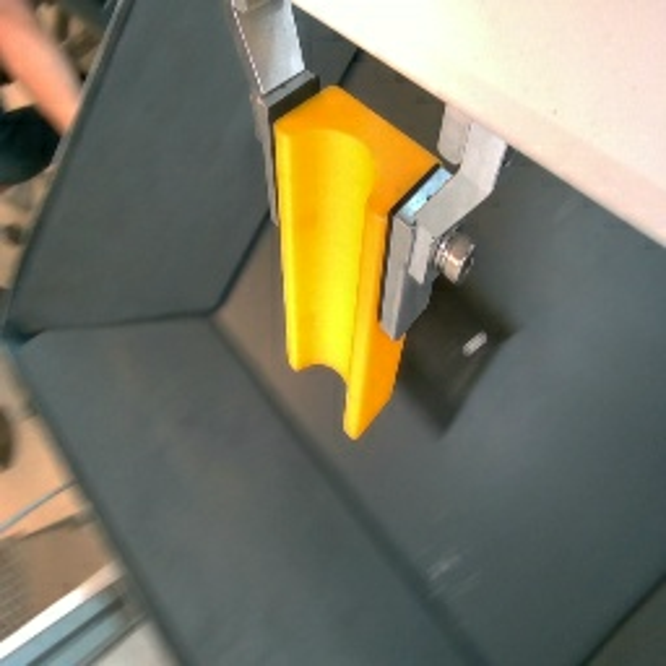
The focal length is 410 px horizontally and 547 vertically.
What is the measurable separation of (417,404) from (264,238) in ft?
0.808

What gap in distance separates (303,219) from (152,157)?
1.243 ft

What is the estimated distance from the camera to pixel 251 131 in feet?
1.530

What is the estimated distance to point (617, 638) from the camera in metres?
0.373

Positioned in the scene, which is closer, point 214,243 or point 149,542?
point 149,542

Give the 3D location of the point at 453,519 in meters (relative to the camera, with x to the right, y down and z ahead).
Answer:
(0.138, 0.150, 0.434)

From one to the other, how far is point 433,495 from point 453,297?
6.40 inches

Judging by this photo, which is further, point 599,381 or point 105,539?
point 105,539

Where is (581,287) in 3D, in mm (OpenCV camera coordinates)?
(248, -33, 391)

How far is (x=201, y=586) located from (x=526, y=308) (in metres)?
0.390

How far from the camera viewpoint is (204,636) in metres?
0.390

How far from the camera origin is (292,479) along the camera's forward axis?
466 mm

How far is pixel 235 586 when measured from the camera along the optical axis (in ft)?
1.350

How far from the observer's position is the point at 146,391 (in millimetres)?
482

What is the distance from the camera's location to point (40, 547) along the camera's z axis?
0.683 meters

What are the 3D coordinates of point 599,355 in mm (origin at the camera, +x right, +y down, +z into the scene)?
(263, 16, 385)

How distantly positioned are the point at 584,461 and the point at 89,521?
1.648ft

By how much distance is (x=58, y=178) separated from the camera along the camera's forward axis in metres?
0.444

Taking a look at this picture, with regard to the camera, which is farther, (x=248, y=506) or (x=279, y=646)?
(x=248, y=506)

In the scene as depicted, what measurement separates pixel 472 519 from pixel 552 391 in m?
0.129

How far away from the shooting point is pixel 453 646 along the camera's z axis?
1.382 feet

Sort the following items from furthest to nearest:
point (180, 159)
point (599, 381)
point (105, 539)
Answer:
1. point (180, 159)
2. point (105, 539)
3. point (599, 381)

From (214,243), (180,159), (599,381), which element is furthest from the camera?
(214,243)
